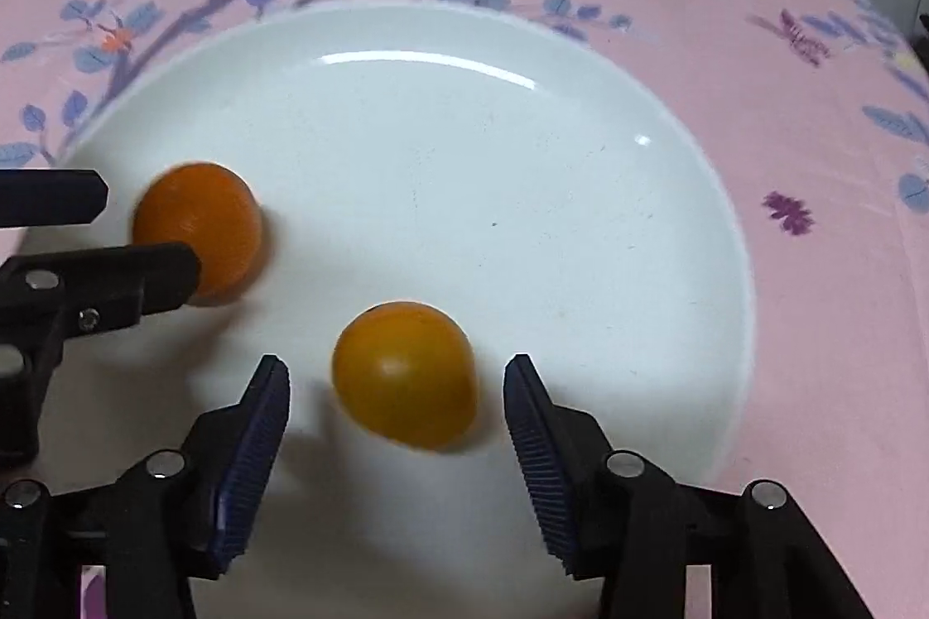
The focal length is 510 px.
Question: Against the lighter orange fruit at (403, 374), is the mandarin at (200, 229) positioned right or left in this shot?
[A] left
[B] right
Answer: A

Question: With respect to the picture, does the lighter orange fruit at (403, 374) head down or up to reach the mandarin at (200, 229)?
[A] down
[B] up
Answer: B

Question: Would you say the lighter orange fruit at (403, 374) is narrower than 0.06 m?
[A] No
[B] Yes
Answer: B

